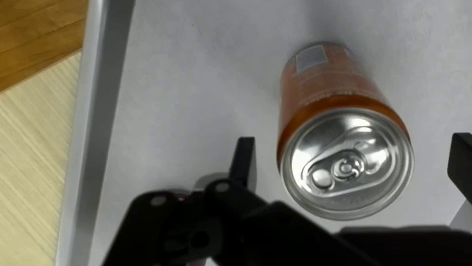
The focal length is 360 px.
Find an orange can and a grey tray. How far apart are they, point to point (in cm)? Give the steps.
Orange can: at (344, 154), depth: about 14.4 cm
Grey tray: at (465, 22), depth: about 22.6 cm
Gap in the image plane: about 11.5 cm
Depth gap = 22.6 - 14.4 = 8.2 cm
Straight-line distance = sqrt(gap in the image plane^2 + depth gap^2) = sqrt(11.5^2 + 8.2^2) = 14.1 cm
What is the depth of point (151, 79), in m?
0.240
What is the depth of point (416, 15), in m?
0.224
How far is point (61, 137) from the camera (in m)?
0.258
